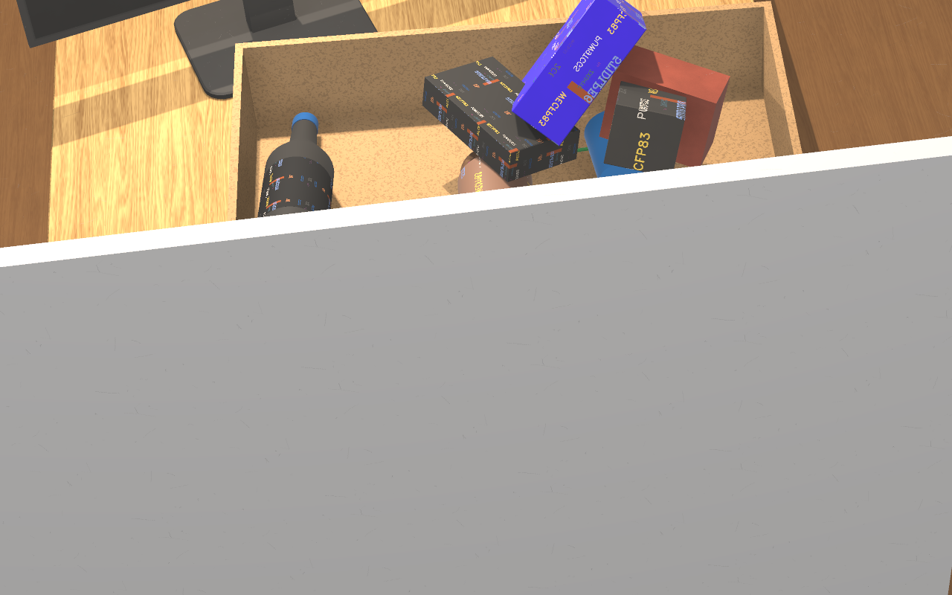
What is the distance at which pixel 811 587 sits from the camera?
2049 mm

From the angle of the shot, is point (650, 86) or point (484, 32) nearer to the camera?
point (650, 86)

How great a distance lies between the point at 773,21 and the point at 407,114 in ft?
1.420

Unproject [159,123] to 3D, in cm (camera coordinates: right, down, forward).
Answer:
(-36.8, -20.3, 265.0)

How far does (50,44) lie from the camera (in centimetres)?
373.4

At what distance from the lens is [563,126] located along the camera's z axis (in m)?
2.376

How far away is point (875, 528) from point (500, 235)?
0.516 metres

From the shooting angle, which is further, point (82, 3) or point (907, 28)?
point (907, 28)

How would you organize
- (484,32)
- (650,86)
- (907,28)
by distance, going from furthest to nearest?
(907,28) → (484,32) → (650,86)

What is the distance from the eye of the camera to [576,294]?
1740 mm

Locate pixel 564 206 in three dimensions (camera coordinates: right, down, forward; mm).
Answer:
(65, -67, 1671)

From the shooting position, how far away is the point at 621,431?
1.864 meters

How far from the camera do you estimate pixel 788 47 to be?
360.7 centimetres

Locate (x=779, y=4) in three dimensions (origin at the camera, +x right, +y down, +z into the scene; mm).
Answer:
(490, -472, 3679)

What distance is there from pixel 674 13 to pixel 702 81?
0.168 metres

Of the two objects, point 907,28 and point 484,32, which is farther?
point 907,28

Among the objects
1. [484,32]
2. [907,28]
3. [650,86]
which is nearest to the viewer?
[650,86]

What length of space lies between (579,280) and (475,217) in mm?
109

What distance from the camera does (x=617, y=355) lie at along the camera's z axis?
1.795 m

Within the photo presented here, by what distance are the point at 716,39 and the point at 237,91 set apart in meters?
0.541

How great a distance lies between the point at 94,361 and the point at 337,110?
92.8cm

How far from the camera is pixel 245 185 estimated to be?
8.110ft

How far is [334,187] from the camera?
2.552 metres
